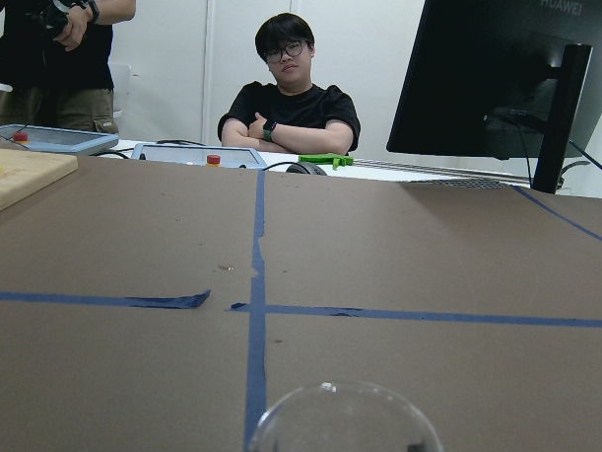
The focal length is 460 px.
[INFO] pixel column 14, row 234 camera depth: 0.373 meters
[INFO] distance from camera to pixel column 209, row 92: 2.430 meters
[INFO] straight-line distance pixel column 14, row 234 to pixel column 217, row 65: 2.202 meters
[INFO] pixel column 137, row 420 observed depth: 0.204 meters
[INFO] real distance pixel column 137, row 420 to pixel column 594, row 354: 0.278 meters
